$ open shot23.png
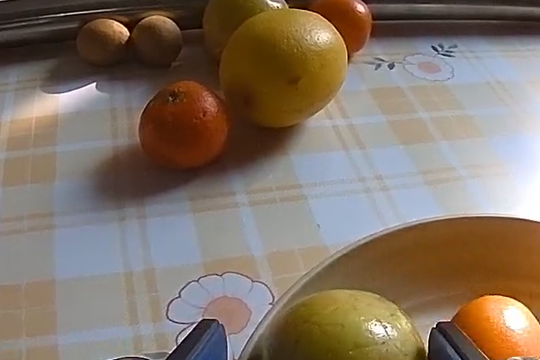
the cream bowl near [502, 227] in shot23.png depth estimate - 23 centimetres
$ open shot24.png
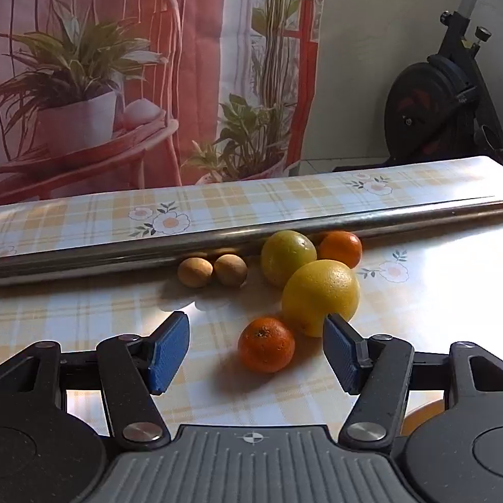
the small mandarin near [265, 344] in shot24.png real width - 4 centimetres
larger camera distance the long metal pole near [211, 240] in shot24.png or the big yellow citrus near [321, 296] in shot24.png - the long metal pole
